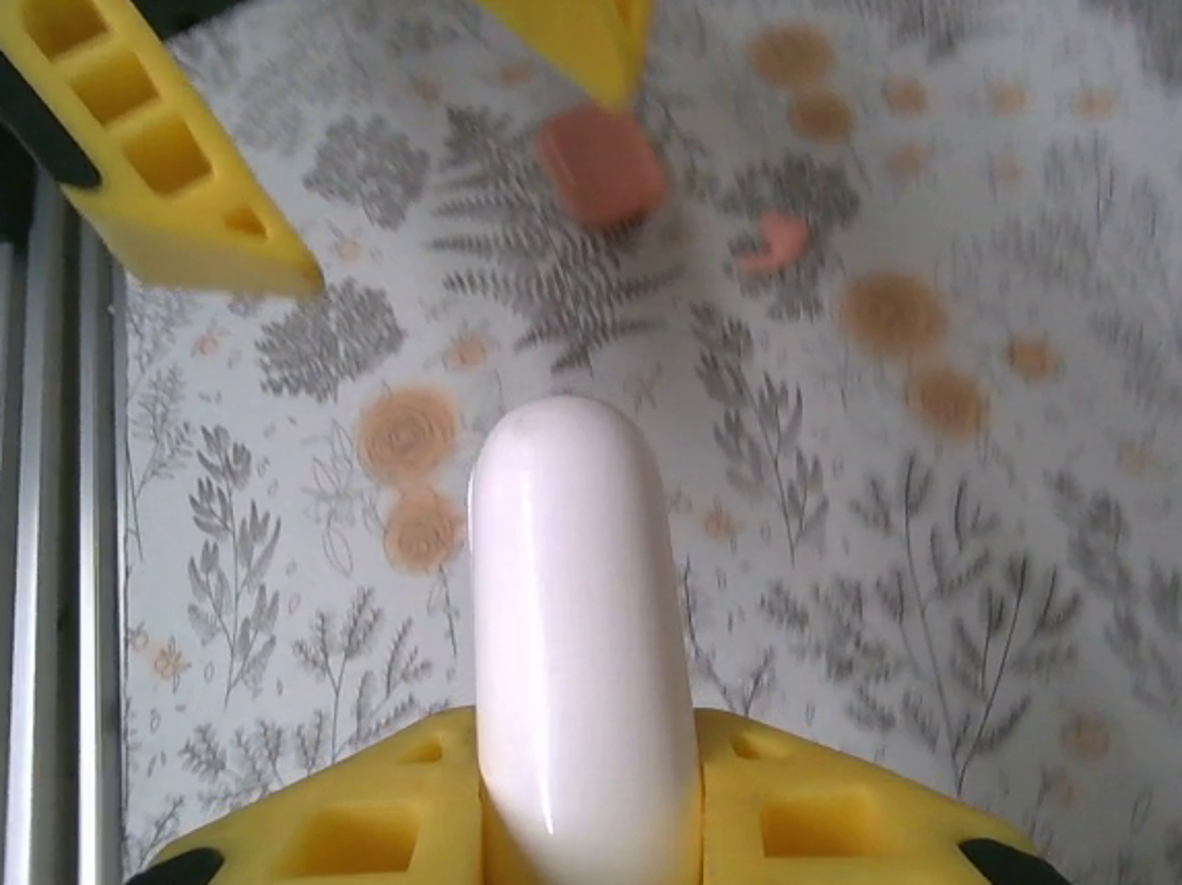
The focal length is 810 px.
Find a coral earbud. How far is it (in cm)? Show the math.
Position in the image: (776, 242)
Opposite edges: (760, 272), (792, 217)
Apparent size = √((792 - 760)² + (272 - 217)²) = 64 px
True size ≈ 2.5 cm
Distance from the camera = focal length · true size / apparent size = 810 · 2.5 / 64 = 31.6 cm
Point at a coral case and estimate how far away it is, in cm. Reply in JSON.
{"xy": [597, 166], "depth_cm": 33.6}
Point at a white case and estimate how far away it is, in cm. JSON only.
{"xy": [576, 613], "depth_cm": 7.5}
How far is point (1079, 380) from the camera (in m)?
0.296
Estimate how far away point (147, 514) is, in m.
0.310
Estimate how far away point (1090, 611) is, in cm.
26.3
